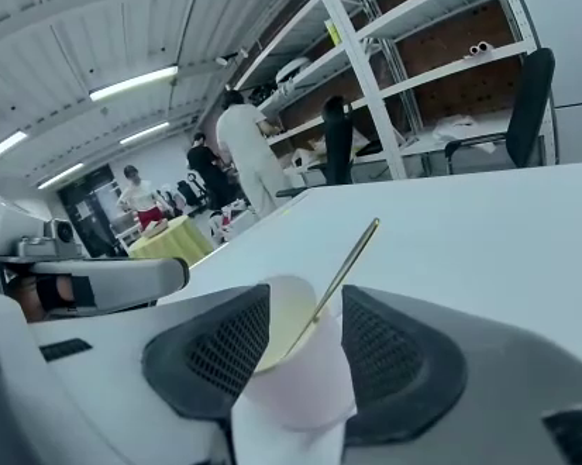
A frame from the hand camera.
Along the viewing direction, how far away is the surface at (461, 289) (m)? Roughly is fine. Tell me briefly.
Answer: I'd estimate 0.2 m.
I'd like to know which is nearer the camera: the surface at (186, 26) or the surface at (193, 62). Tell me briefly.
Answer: The surface at (186, 26), by the look of it.
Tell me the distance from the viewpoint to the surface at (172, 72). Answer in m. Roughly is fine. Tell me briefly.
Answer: It's 2.1 m away.
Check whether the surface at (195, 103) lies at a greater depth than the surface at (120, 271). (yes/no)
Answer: yes
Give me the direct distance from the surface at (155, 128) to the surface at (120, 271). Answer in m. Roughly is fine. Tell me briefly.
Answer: Around 5.6 m, point to point.
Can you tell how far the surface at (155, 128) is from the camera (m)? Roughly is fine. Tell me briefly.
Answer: The surface at (155, 128) sits about 4.1 m away.
